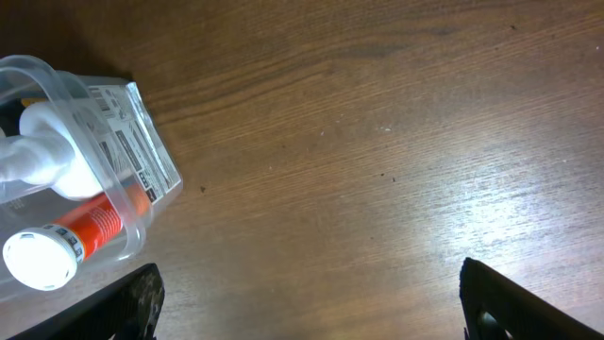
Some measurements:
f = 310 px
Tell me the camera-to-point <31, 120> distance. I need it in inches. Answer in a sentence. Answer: The distance from the camera to point <31, 120> is 6.9 in.
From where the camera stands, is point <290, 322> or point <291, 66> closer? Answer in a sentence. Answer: Comparing point <290, 322> and point <291, 66>, the smaller distance from the camera belongs to point <291, 66>.
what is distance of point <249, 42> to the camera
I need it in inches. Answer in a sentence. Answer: Point <249, 42> has a depth from the camera of 9.8 in.
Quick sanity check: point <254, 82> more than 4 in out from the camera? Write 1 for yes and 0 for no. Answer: 1
